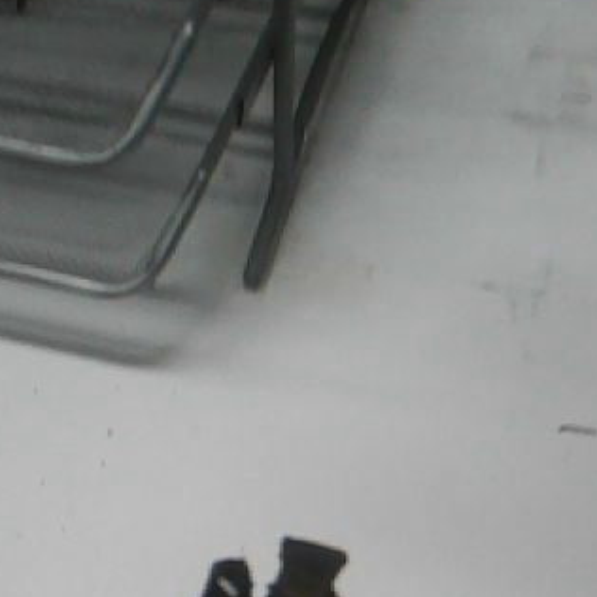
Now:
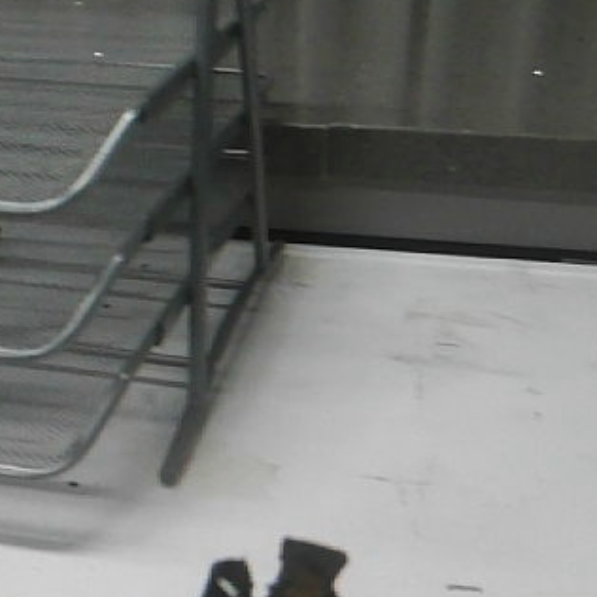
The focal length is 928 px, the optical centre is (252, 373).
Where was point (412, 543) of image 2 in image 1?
[521, 369]
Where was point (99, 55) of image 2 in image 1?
out of view
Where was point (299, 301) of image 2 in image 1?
[402, 33]
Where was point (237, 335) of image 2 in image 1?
[327, 83]
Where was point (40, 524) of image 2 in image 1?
[117, 333]
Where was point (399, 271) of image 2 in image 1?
out of view
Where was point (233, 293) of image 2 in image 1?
[324, 27]
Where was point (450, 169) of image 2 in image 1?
out of view
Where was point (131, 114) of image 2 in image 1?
out of view
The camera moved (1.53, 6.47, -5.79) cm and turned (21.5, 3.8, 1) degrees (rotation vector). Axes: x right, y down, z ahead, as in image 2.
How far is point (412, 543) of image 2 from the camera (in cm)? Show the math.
Same point in image 1: (521, 369)
Lens distortion: small
With the camera's turn undone = (521, 369) rotated by (-21.5, -3.8, -1) degrees = (474, 726)
Disparity in y = 726 - 543 = 183 px
Pixels from centre = 726 - 373 = 353 px
Depth = (focal length * move down - pixels from centre * move ahead) / disparity = (928 * 6.47 - 353 * (-5.79)) / 183 = (6004.16 - (-2043.87)) / 183 = 8048.03 / 183 = 44.0 cm
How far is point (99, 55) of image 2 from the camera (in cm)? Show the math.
Same point in image 1: out of view, so can't triangulate
Estimated depth: about 58.1 cm
